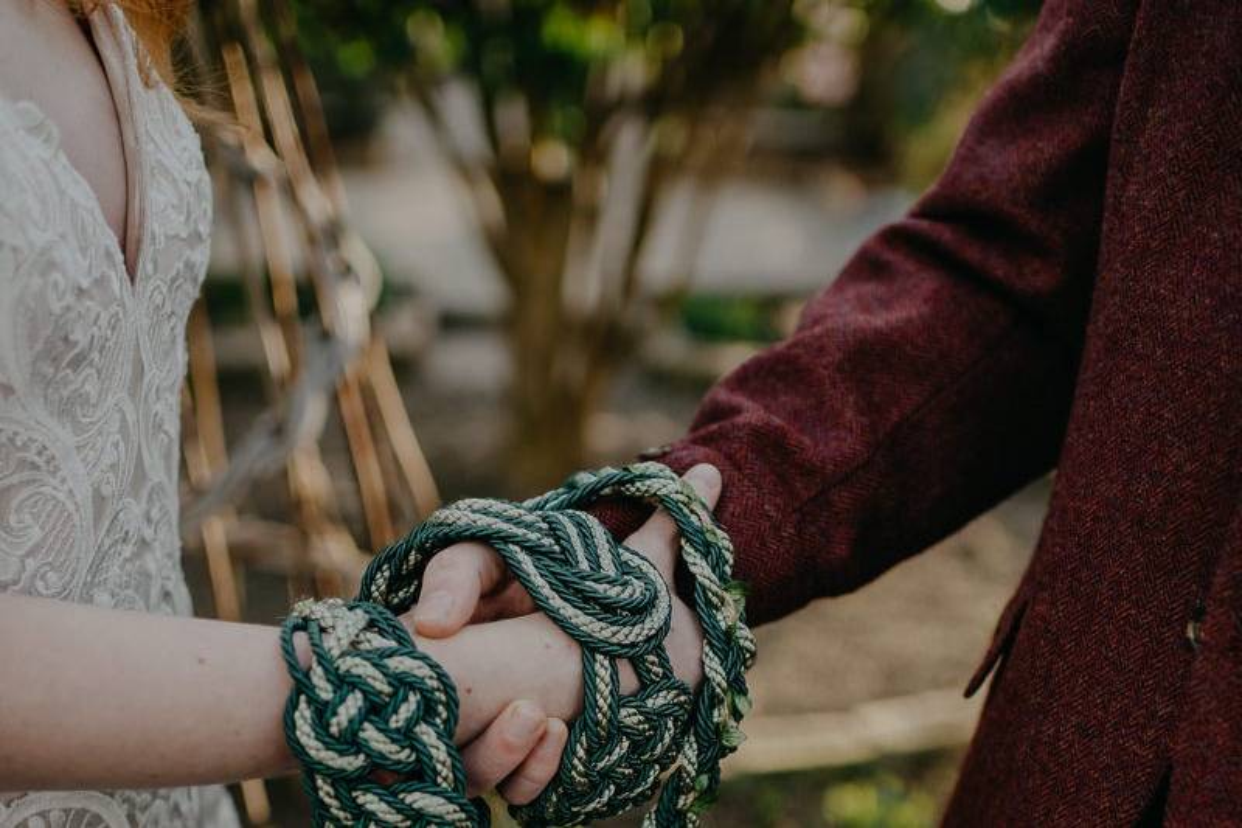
**Need depth of the knotted rope at x=603, y=631 from the camera. (Unit: millimeters) No need to be exact. Number only.**
816

**depth from camera for point x=1085, y=594
(Unit: millimeters) No need to be exact. Number only.**
824

**What is the distance between the camera and point x=1149, y=587, in millimeters? No need to be exact. Number only.**
802

**I'd like the distance from the camera to point x=1160, y=401. (Unit: millimeters) No need to be exact. Number only.**
803

**Please report the distance between the lens and point x=50, y=3. (Unit: millimeters) No need to be exact. Number only.**
812

**Tell me how far it is between the knotted rope at x=603, y=631 and point x=1149, y=587. (Unit: millimeters) No need to be exact. Number only.**
263

**Judging from the image, how far is point x=50, y=3 from point x=1160, y=401, in millimeters? No need to be exact. Number only.**
570

